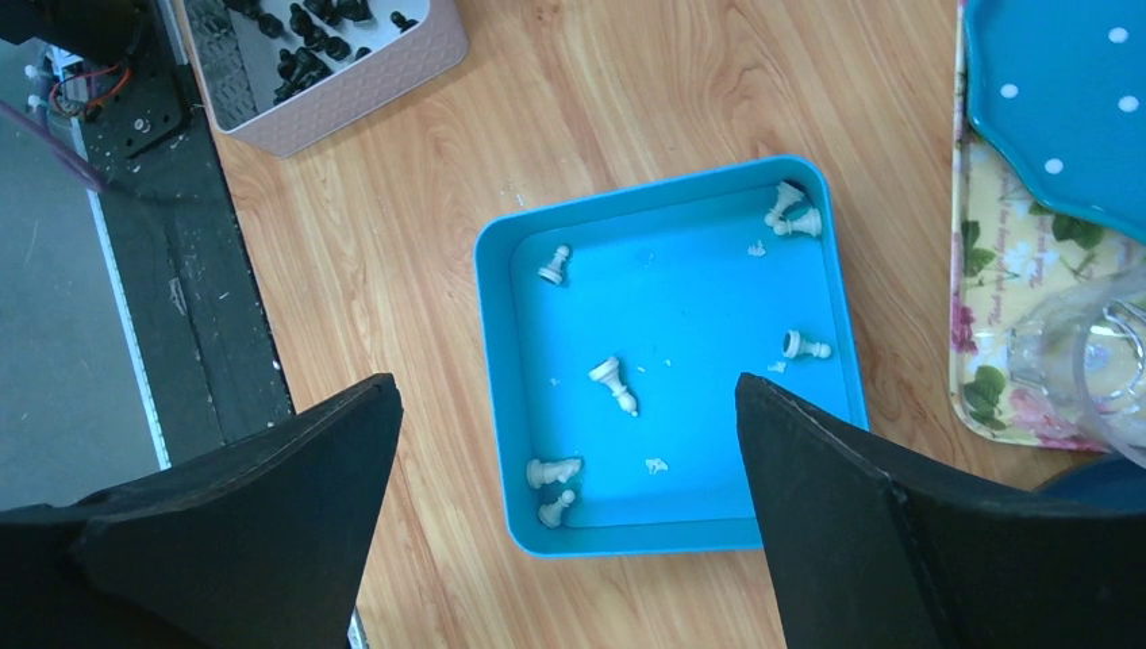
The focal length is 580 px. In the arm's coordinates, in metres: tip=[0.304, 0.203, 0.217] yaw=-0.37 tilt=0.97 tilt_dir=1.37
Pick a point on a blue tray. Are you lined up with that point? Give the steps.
Blue tray: pixel (493, 338)
Where the gripper would land if it went straight down: (642, 374)
Error right in the picture: about -0.078 m
Error up in the picture: about 0.020 m
Picture right, in the arm's axes = (cos(yaw), sin(yaw)) = (cos(-0.37), sin(-0.37)) = (0.932, -0.362)
Picture up, in the arm's axes = (-sin(yaw), cos(yaw)) = (0.362, 0.932)
Move = error right * picture right + error up * picture up = -0.078 * (0.932, -0.362) + 0.020 * (0.362, 0.932) = (-0.065, 0.047) m
Goal = tip + move = (0.304, 0.203) + (-0.065, 0.047) = (0.239, 0.250) m
Distance to move = sqrt((-0.065)^2 + 0.047^2) = 0.080 m
Lined up (within 0.02 m)? 0.080 >= 0.02, so no
